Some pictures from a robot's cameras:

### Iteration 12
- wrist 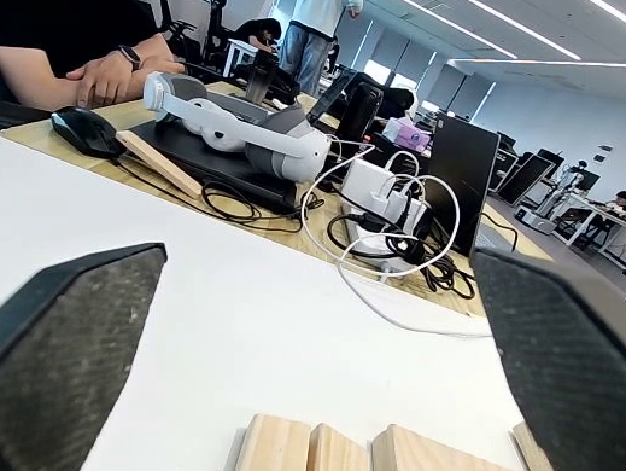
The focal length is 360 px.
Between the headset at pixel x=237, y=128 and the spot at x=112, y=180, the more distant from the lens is the headset at pixel x=237, y=128.
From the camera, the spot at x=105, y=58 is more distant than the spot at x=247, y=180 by 215 mm.
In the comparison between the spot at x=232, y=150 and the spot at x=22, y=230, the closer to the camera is the spot at x=22, y=230.
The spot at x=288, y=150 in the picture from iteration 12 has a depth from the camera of 548 mm.

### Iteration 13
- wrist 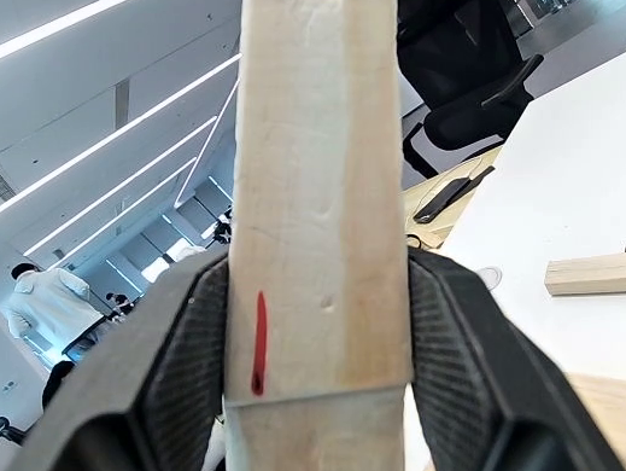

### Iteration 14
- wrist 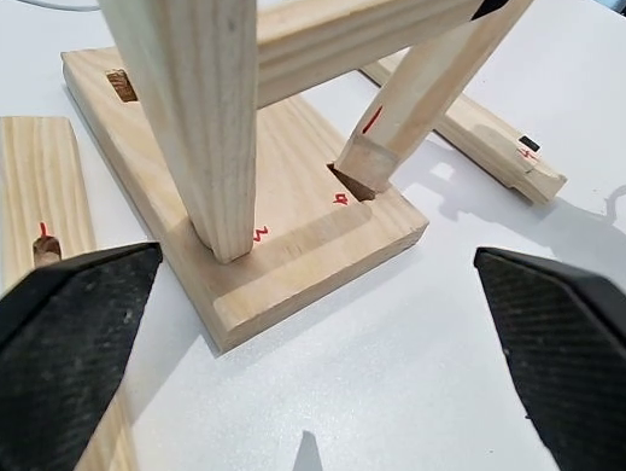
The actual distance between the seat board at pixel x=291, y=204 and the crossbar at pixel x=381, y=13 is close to 121 mm.

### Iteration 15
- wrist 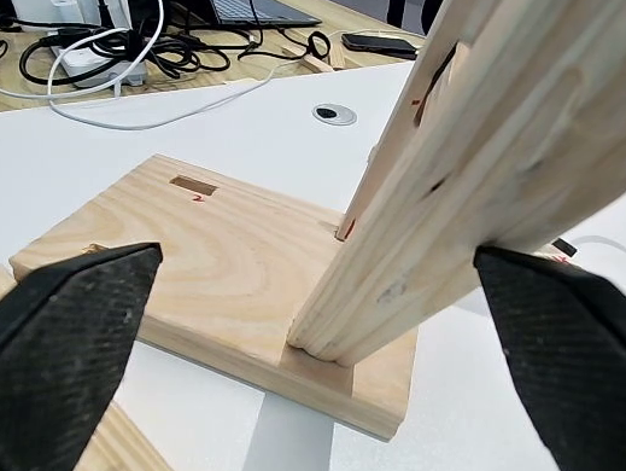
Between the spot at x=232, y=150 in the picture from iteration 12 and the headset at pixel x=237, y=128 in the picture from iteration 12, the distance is 57 mm.
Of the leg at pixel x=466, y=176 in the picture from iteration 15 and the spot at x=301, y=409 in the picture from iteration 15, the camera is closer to the leg at pixel x=466, y=176 in the picture from iteration 15.
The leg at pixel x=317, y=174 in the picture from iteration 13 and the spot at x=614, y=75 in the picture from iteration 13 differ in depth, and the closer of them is the leg at pixel x=317, y=174 in the picture from iteration 13.
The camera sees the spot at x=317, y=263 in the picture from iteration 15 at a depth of 201 mm.
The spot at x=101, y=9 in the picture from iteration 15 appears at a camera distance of 474 mm.
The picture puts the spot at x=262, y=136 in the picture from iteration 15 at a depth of 397 mm.
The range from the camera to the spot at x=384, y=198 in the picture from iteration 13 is 81 mm.
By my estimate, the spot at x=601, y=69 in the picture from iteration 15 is 66 mm from the camera.
